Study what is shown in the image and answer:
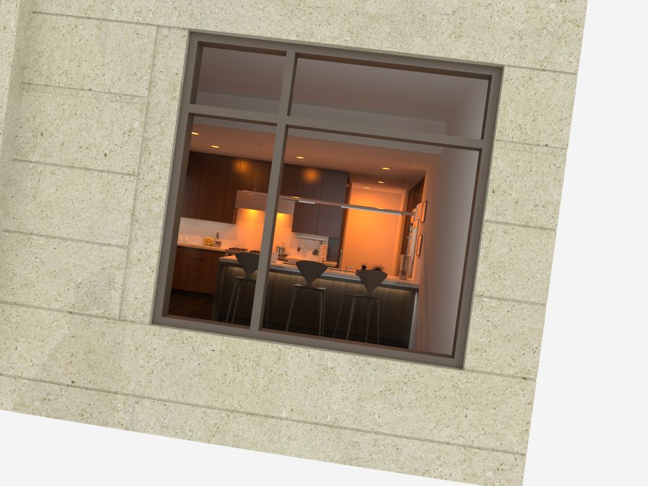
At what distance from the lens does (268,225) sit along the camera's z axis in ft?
15.6

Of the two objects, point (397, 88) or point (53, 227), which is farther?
point (397, 88)

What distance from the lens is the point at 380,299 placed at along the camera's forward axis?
8869mm

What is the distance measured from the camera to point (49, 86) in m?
4.83

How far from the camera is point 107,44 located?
15.6 feet

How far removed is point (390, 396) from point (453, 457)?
0.62 m

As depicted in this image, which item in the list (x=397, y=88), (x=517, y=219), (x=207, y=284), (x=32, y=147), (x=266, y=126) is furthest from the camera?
(x=207, y=284)

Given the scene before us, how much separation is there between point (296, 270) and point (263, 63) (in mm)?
3177

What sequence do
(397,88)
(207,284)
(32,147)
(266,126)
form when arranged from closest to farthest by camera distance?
(32,147), (397,88), (266,126), (207,284)

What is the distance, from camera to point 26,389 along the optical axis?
4.84m

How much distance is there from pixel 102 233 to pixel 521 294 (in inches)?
121

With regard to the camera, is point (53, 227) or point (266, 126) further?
point (266, 126)

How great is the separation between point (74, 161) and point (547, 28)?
11.7 ft

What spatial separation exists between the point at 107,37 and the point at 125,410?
9.04ft

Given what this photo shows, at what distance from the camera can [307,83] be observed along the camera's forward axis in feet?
22.6

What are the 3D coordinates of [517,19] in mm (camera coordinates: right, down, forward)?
(1374, -1585, 4517)

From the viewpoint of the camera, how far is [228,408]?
4688 millimetres

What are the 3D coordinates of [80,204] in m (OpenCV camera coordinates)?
(-1.81, -0.29, 4.79)

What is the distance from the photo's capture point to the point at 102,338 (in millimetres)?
4777

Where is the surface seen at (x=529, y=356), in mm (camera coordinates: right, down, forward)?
(1455, 808, 4532)

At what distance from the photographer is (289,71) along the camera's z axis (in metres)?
4.72

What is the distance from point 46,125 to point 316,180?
704 cm

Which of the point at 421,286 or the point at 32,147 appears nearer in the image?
the point at 32,147
